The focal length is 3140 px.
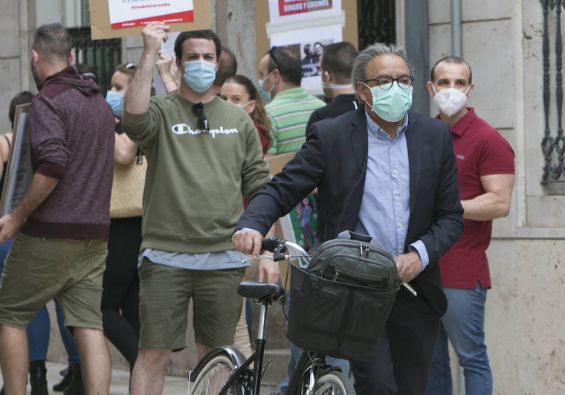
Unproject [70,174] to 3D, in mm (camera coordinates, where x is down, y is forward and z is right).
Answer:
(-115, 15676, -1059)

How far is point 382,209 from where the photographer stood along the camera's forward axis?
11.6 meters

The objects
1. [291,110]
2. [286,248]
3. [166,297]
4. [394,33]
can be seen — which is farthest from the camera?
[394,33]

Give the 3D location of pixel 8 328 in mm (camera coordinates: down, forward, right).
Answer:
(658, 15788, -1378)

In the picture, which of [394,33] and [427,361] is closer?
[427,361]

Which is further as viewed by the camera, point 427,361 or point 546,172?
point 546,172

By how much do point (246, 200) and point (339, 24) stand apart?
6.91ft

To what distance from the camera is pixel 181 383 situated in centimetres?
2247

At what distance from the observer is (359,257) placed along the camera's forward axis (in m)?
10.7

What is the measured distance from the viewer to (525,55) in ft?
62.1

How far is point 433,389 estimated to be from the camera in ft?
49.5

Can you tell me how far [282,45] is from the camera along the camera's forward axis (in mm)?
20613

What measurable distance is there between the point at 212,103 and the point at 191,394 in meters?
2.82

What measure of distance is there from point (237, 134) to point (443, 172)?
319cm

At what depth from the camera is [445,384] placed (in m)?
15.1

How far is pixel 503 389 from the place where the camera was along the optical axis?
18.8m

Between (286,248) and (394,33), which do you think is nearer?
(286,248)

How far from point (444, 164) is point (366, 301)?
1278 mm

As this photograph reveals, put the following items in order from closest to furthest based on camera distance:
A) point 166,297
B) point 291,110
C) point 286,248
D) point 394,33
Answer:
point 286,248 < point 166,297 < point 291,110 < point 394,33

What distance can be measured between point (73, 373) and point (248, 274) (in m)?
3.39

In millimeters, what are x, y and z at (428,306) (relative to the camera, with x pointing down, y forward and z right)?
(406, 11745, 547)

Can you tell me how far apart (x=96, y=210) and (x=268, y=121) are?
263 centimetres

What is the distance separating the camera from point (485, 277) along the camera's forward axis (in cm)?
1510
